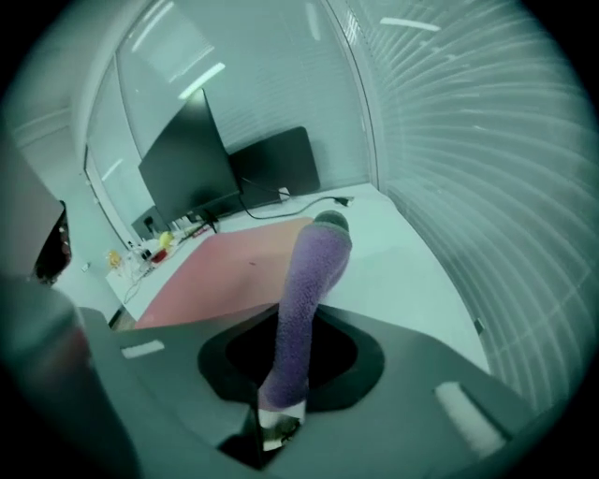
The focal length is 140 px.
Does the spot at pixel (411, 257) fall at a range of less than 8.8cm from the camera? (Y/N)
N

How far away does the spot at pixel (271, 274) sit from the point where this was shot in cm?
26.4

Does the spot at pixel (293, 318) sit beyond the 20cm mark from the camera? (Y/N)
N

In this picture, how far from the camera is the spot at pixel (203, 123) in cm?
32.6

